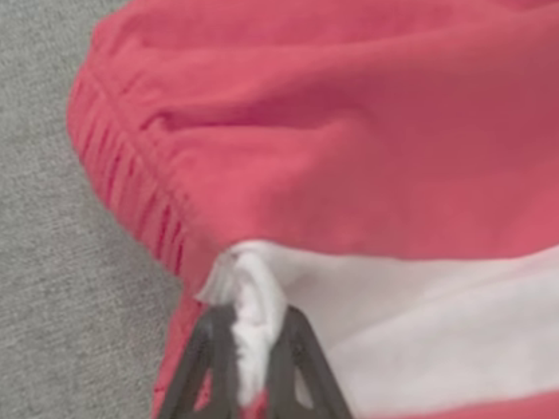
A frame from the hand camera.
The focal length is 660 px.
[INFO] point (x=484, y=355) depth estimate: 105 millimeters
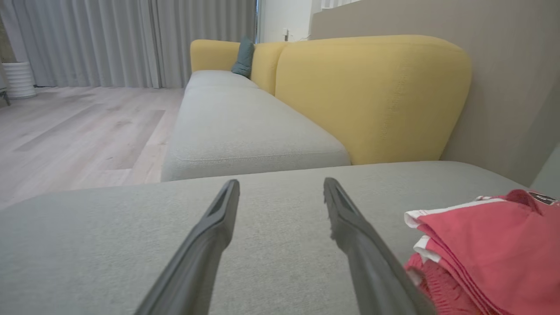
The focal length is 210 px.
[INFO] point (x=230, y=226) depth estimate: 84 millimeters
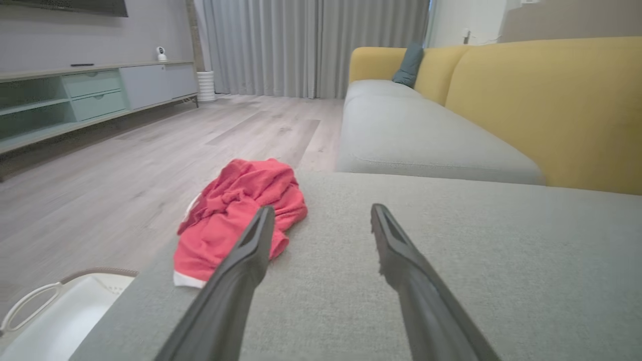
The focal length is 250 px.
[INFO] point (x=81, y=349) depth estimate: 210 millimeters
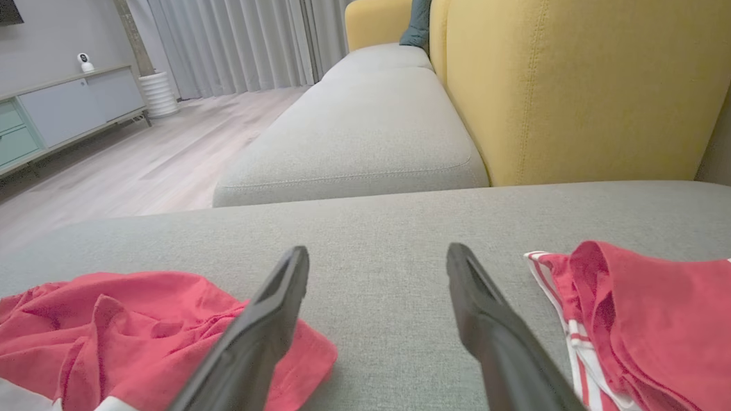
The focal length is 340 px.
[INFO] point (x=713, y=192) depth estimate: 393 millimeters
